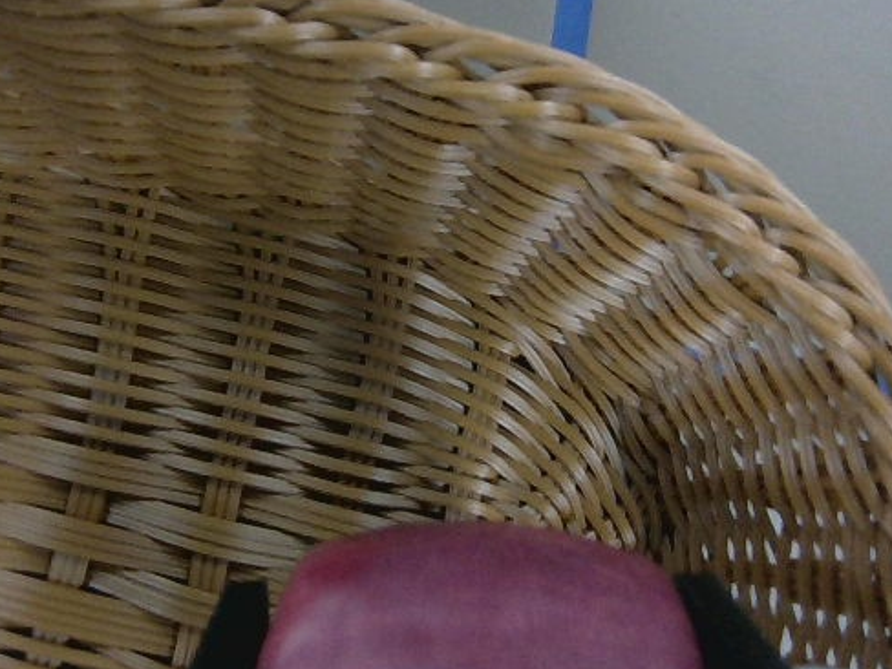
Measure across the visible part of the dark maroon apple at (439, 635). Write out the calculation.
True span ≈ 6.8 cm
Endpoints: (269, 635), (691, 635)
Span in pixels = 691 − 269 = 422 px
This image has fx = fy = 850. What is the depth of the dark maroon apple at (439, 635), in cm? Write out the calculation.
Distance = focal length × true span ÷ span in pixels = 850 × 6.8 ÷ 422 = 13.7 cm
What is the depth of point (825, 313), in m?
0.160
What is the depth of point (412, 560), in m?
0.140
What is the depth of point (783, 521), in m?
0.185
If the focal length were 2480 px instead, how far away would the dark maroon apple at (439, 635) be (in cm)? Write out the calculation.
Distance = focal length × true span ÷ span in pixels = 2480 × 6.8 ÷ 422 = 40.0 cm
